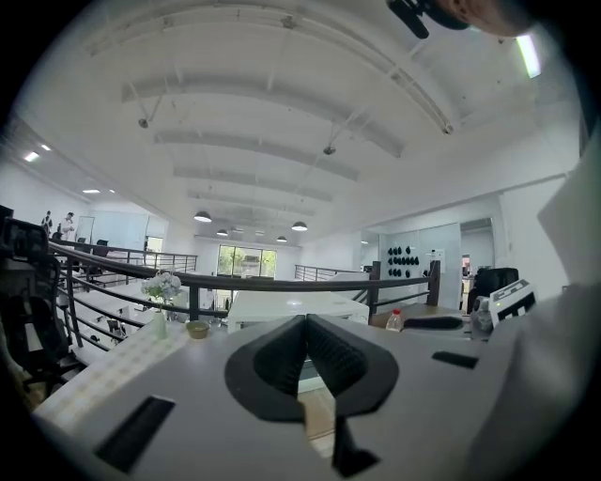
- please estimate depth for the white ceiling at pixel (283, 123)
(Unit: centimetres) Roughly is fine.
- That's 223 centimetres.
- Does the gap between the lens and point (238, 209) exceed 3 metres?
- Yes.
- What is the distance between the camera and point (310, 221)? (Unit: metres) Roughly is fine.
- 6.32 metres, roughly.
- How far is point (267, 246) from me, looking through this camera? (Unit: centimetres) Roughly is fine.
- 611 centimetres.
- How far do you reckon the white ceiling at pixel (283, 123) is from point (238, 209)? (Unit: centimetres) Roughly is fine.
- Estimated: 403 centimetres.
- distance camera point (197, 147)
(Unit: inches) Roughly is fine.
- Around 102 inches.
